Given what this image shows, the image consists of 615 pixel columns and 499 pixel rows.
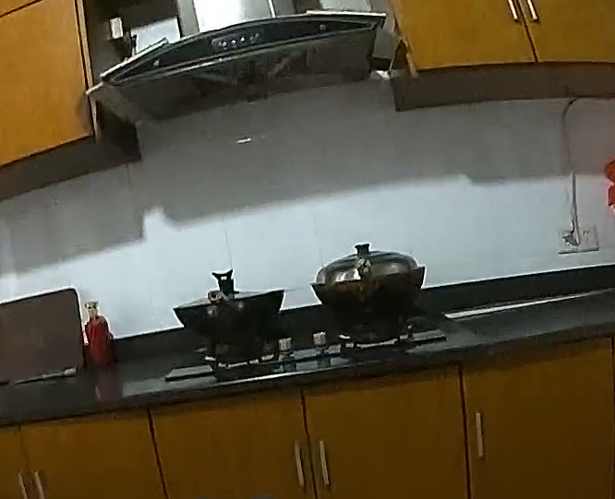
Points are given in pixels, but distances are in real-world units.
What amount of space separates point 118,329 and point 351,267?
34.31 inches

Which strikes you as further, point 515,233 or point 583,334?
point 515,233

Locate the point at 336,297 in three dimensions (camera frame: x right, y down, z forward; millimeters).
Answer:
(78, 127, 1515)

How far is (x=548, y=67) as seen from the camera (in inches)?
60.06

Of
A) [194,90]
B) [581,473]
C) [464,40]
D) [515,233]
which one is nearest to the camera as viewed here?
[581,473]

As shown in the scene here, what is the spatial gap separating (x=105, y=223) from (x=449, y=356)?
1.243 metres

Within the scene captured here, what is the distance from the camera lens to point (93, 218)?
6.206 feet

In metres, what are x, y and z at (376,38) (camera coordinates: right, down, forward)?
(0.205, -0.608, 1.537)

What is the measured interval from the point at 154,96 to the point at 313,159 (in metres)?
0.548

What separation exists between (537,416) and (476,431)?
0.162m

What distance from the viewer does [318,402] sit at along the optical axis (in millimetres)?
1267

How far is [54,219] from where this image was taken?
1.901 m

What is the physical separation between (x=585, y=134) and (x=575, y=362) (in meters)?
0.963

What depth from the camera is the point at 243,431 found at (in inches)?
49.99

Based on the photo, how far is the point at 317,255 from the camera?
184.5cm

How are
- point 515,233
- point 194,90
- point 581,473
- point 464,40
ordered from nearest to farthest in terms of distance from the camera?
point 581,473 → point 464,40 → point 194,90 → point 515,233

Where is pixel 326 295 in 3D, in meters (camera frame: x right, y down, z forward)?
(0.051, 0.123, 1.526)

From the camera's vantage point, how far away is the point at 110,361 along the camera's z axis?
5.884 feet

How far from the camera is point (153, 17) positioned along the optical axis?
1902 mm

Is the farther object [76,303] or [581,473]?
[76,303]

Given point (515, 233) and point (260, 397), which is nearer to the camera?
point (260, 397)

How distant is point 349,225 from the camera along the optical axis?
1.848m

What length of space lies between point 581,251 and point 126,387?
5.004 ft
